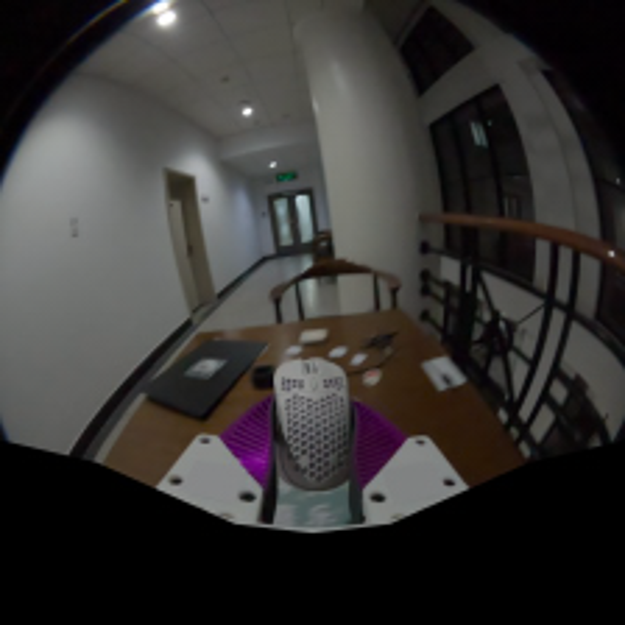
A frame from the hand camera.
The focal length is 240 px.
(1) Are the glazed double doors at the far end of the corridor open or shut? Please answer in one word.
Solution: Shut
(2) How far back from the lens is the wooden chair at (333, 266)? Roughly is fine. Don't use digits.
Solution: one hundred forty-five centimetres
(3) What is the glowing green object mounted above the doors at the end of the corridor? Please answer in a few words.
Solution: An illuminated exit sign
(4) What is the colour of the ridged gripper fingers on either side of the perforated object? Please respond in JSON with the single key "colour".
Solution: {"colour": "purple"}
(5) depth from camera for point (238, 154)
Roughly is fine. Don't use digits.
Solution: three hundred seventy-eight centimetres
